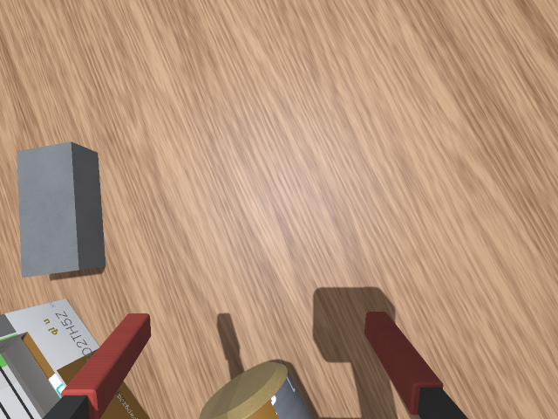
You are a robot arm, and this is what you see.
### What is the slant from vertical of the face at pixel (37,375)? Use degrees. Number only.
90

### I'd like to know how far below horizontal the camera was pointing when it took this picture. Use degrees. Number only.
82

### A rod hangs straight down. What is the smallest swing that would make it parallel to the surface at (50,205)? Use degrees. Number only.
90

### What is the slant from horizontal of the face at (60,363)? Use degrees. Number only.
90

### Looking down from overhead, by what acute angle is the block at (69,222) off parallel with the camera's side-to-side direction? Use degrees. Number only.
82

